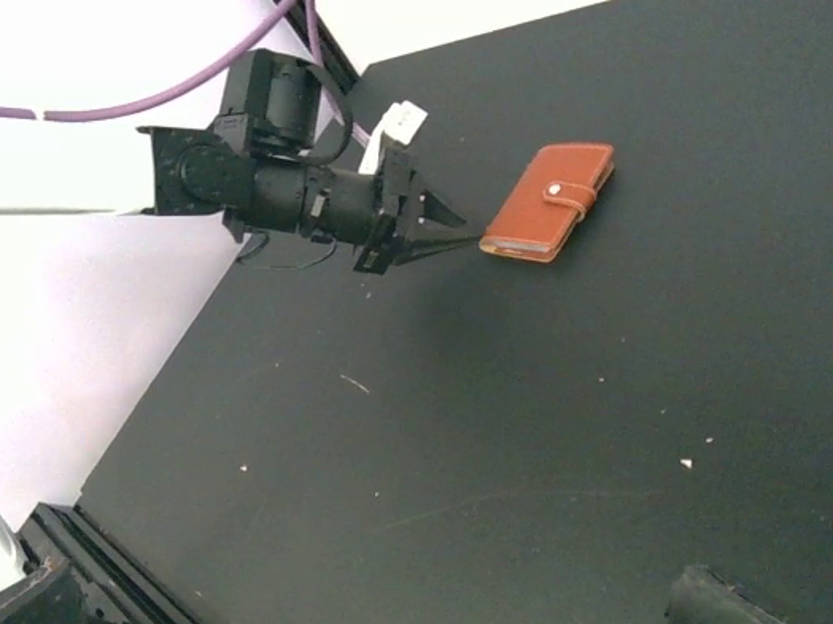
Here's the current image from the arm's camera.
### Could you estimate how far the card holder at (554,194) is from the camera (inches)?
19.3

